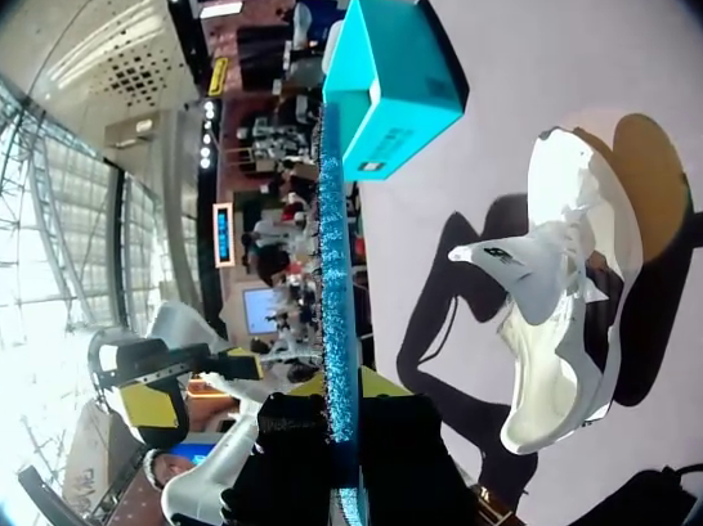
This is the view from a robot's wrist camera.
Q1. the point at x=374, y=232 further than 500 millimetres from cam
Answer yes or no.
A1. yes

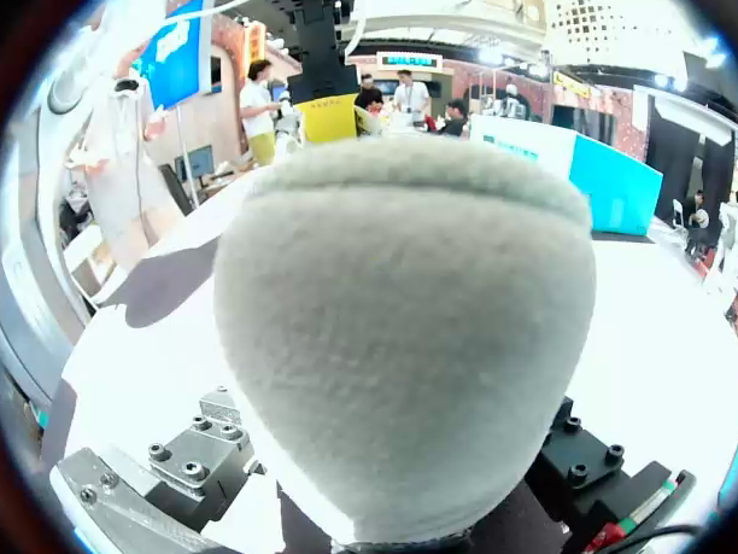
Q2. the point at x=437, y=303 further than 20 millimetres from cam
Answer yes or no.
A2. yes

